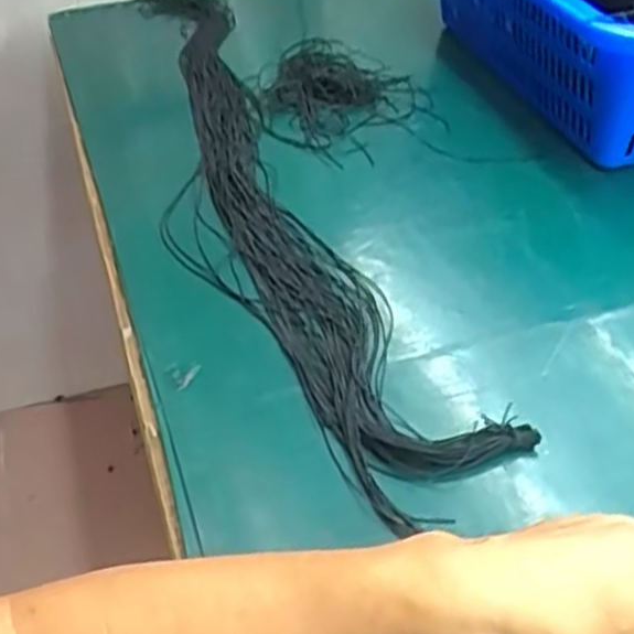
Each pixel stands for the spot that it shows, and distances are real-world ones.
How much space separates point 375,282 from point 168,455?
0.211 m

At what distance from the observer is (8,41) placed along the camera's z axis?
1.111 meters

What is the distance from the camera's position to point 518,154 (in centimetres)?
80.9

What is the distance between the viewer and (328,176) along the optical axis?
2.579 ft

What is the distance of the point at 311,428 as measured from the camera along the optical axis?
0.559m

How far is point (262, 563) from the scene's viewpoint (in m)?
0.381

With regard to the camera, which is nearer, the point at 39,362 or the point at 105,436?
the point at 105,436

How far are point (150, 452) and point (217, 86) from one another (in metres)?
0.508

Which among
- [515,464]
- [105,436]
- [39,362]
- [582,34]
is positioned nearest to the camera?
[515,464]

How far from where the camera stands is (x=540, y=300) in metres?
0.651

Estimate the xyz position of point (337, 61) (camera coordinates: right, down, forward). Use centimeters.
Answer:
(2.3, -28.4, 92.6)

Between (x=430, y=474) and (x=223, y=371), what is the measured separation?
0.171 metres

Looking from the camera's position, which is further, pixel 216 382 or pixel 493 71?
pixel 493 71

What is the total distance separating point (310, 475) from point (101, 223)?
0.346 meters

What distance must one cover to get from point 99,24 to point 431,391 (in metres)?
0.755

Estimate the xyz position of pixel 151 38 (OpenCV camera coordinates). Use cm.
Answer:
(-22.1, -37.2, 110.9)

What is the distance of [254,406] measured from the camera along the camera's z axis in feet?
1.903

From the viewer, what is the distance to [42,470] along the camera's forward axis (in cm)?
156.5

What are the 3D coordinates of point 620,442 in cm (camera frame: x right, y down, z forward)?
(19.5, 8.1, 54.4)

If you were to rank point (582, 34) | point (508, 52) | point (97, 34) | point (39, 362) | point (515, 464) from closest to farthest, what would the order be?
1. point (515, 464)
2. point (582, 34)
3. point (508, 52)
4. point (97, 34)
5. point (39, 362)

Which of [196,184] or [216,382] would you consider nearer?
[216,382]

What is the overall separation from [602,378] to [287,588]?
316 millimetres

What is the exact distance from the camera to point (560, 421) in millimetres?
558
